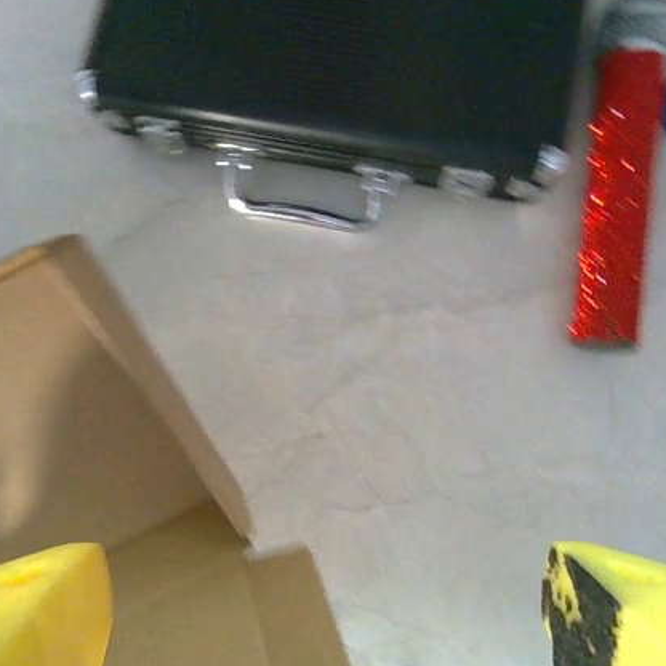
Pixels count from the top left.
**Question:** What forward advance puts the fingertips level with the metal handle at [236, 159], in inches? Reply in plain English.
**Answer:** The metal handle at [236, 159] lies ahead of the gripper tips, along the gripper axis, by 13.6 inches.

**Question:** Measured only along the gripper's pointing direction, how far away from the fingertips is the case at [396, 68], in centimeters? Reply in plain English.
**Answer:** Only counting the approach direction, the case at [396, 68] is forward of the fingertip plane by 33.2 centimeters.

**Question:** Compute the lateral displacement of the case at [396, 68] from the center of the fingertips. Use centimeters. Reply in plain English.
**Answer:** Compared with the fingertips, the case at [396, 68] sits off to the side by 4.4 centimeters to the right.

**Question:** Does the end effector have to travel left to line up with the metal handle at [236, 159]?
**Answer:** Yes

